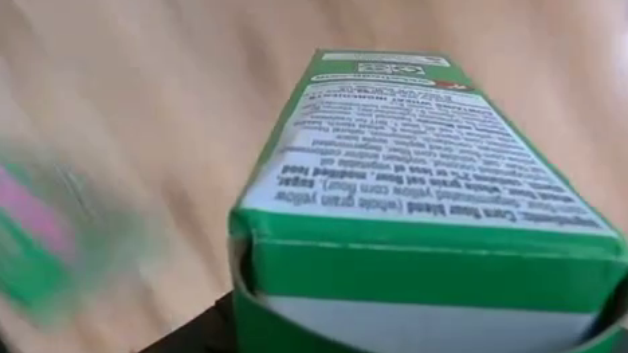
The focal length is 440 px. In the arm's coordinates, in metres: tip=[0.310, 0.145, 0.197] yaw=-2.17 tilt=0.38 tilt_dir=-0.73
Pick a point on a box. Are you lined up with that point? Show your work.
Box: at (391, 157)
Spot straight below the gripper: (383, 266)
Gap right in the picture ≈ -0.006 m
Gap up in the picture ≈ 0.023 m
Picture right, in the arm's axes = (cos(yaw), sin(yaw)) = (cos(-2.17), sin(-2.17)) = (-0.564, -0.826)
Picture up, in the arm's axes = (-sin(yaw), cos(yaw)) = (0.826, -0.564)
Move = gap right * picture right + gap up * picture up = -0.006 * (-0.564, -0.826) + 0.023 * (0.826, -0.564) = (0.022, -0.008) m
New position = tip + move = (0.310, 0.145) + (0.022, -0.008) = (0.332, 0.137) m
Distance to move = sqrt(0.022^2 + (-0.008)^2) = 0.023 m
Lined up (within 0.02 m)? 0.023 >= 0.02, so no
